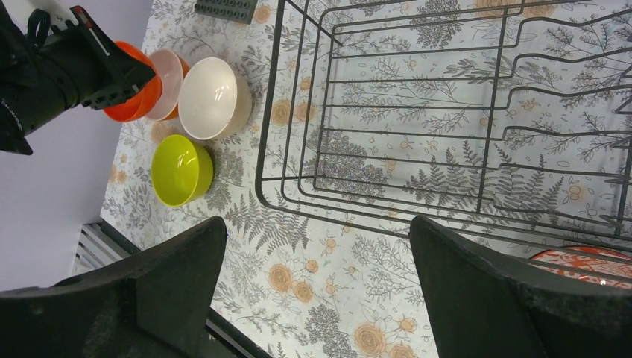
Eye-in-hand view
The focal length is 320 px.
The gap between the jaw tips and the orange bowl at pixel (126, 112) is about forty-three centimetres.
